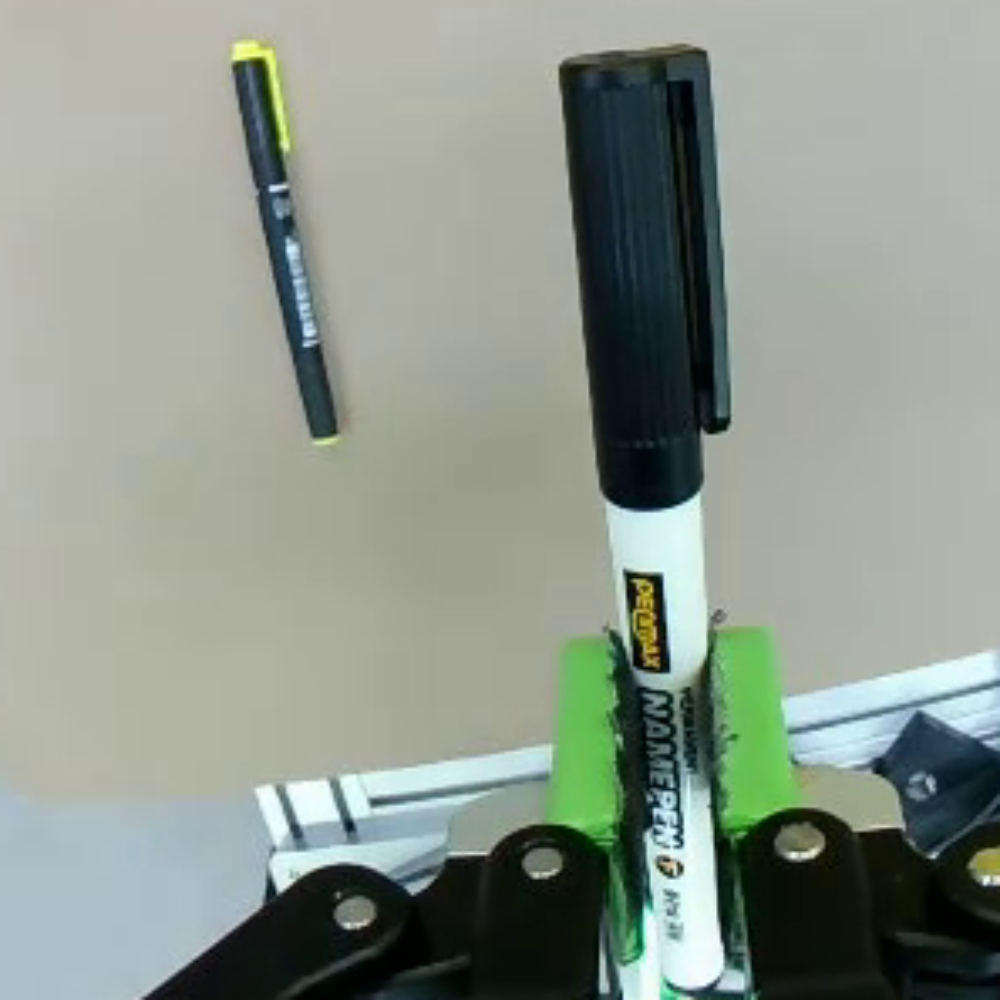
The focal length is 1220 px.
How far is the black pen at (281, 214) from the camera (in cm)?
40.0
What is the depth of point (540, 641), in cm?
41.5
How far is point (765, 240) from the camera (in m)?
0.387
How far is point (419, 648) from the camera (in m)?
0.417
